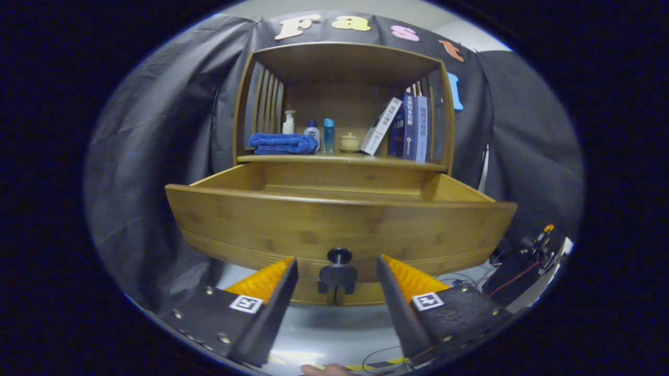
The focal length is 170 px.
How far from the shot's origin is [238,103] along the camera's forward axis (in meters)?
0.307

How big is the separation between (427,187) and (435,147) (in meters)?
0.172

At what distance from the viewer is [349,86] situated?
60.8 centimetres

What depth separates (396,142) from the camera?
56.6cm

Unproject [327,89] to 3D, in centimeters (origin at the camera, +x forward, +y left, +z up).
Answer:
(61.1, 4.4, 53.1)

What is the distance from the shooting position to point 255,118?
0.418 metres

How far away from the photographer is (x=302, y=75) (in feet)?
1.678

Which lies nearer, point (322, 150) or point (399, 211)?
point (399, 211)

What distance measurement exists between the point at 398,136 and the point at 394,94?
292mm

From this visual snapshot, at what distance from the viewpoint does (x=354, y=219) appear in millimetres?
159

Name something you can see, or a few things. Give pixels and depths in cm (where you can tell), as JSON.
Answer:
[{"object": "cabinet", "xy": [342, 57]}, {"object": "bamboo drawer", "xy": [340, 224], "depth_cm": 16.1}, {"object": "pump bottle", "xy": [288, 122], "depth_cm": 58.5}, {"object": "countertop", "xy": [366, 159]}, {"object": "small lidded jar", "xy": [349, 141], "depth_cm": 58.5}, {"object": "folded blue towel", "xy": [283, 143], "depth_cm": 40.2}]

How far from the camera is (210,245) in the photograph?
189mm

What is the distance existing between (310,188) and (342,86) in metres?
0.544

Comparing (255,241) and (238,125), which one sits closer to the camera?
(255,241)

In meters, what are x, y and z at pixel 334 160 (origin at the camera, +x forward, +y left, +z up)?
(0.364, 0.008, 0.087)

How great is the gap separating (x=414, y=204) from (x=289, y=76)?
2.322 feet

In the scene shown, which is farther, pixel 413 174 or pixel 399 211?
pixel 413 174

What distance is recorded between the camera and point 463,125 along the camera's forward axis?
0.688 metres
